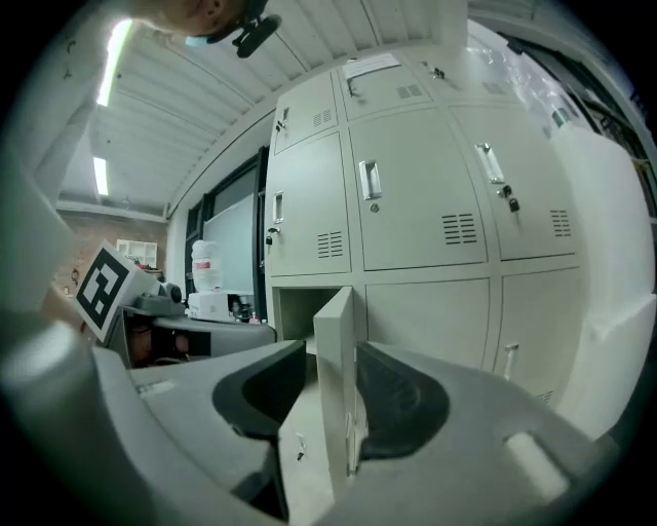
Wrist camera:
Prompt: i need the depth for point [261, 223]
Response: The depth is 155.5 cm.

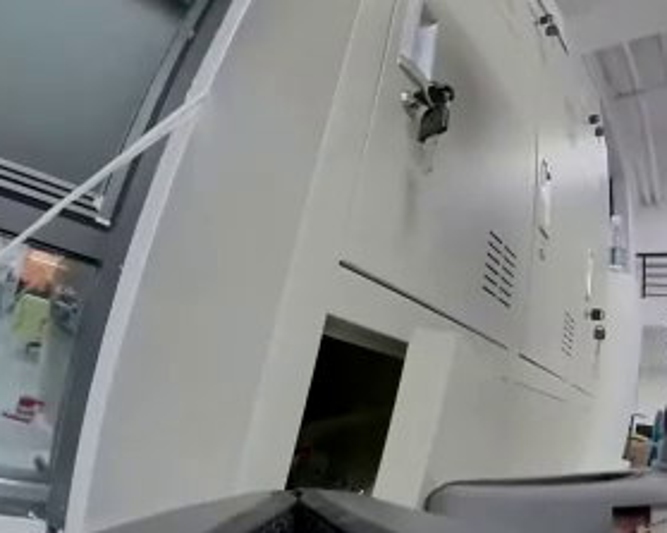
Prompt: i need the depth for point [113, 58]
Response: The depth is 79.7 cm.

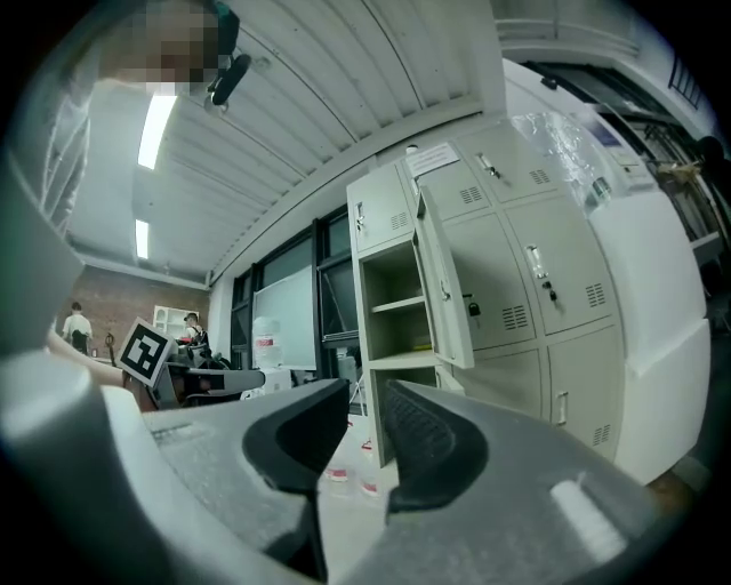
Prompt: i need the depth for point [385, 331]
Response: The depth is 80.7 cm.

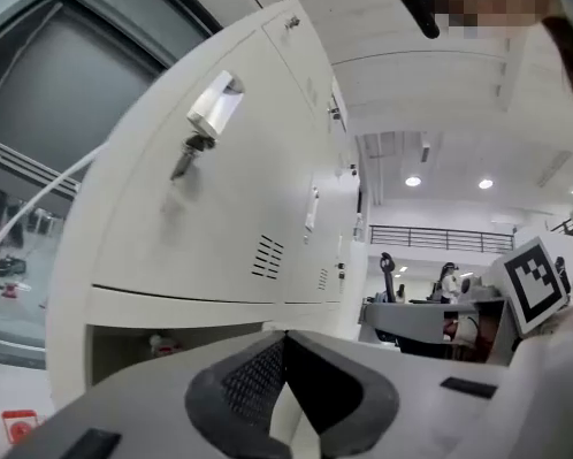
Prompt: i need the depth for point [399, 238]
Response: The depth is 613.9 cm.

